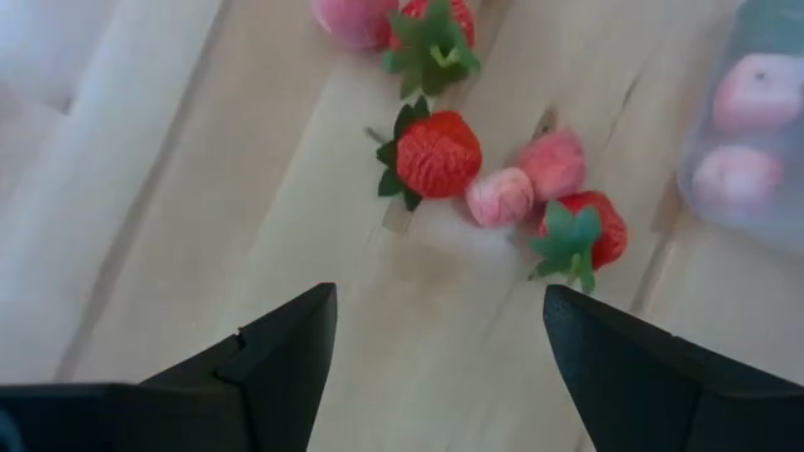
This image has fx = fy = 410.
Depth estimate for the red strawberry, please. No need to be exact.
roughly 14 cm

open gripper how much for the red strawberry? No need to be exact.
roughly 3 cm

